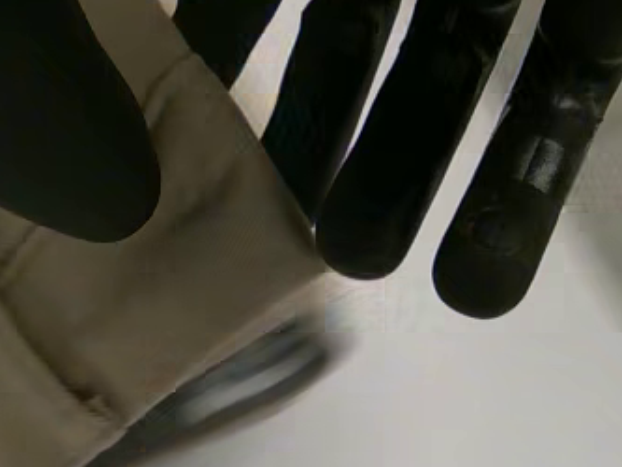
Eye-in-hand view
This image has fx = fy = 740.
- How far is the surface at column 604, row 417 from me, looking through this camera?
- 56.5 cm
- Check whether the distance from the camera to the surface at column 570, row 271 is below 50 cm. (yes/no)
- no
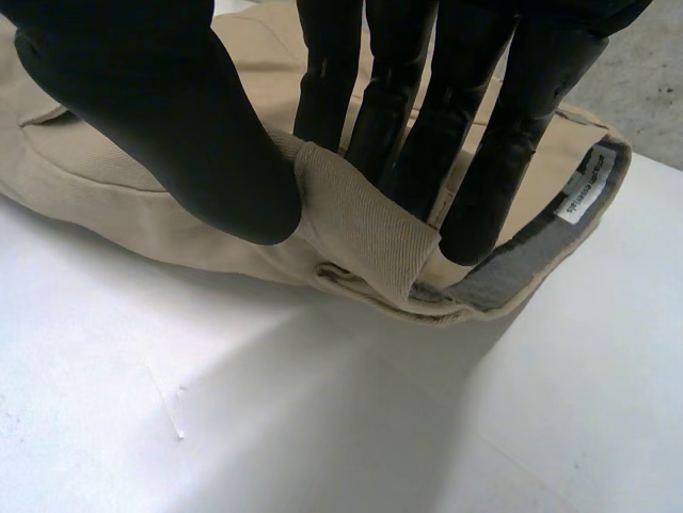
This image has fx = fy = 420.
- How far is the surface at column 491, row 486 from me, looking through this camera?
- 14.8 cm
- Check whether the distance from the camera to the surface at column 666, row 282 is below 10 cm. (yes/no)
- no
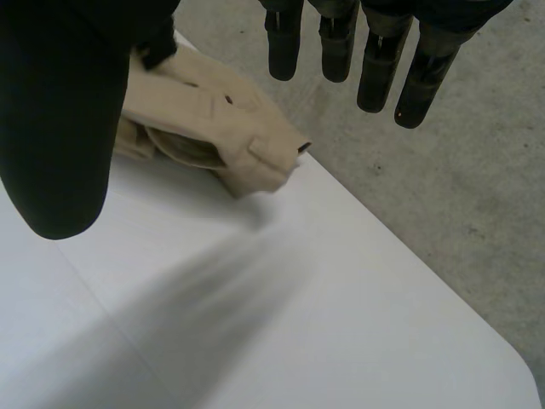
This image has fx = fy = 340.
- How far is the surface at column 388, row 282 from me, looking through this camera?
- 53.3 cm
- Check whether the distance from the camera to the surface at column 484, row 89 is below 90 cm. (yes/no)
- yes
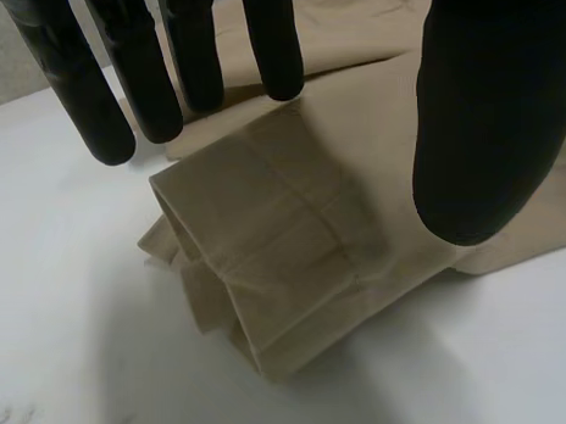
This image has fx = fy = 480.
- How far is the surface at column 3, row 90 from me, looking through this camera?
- 61.6 cm
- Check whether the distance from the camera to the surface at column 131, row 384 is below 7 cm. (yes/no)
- no
